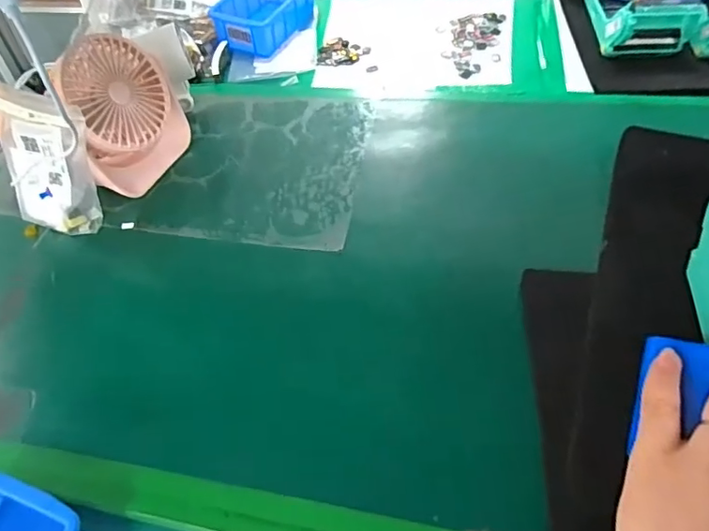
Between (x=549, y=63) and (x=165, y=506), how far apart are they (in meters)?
0.631

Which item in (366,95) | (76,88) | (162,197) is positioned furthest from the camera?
(366,95)

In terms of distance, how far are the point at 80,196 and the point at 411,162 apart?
1.073 feet

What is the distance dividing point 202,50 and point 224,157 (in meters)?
0.239

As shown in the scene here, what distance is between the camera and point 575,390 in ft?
1.125

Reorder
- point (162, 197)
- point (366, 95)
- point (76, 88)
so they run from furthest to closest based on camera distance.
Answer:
point (366, 95)
point (162, 197)
point (76, 88)

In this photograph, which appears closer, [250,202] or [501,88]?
[250,202]

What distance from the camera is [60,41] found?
2.112 feet

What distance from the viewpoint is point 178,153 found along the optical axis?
1.850ft

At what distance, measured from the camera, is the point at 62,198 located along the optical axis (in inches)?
18.73

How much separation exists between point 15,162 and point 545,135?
505mm

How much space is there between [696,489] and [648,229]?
0.530ft

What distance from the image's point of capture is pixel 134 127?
0.495 metres

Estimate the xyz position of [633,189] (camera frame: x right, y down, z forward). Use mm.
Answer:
(179, -50, 374)

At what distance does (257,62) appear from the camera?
27.52 inches

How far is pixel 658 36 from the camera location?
629mm

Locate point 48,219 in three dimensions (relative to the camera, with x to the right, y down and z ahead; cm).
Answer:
(-30.7, -4.6, 49.1)

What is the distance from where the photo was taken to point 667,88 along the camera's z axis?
1.993 feet

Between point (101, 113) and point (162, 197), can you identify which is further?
point (162, 197)

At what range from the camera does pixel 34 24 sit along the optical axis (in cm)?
61.8

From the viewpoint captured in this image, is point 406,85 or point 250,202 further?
point 406,85

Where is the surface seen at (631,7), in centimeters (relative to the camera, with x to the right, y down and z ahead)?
(28.7, -27.2, 59.9)

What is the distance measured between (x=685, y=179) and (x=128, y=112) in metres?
0.455
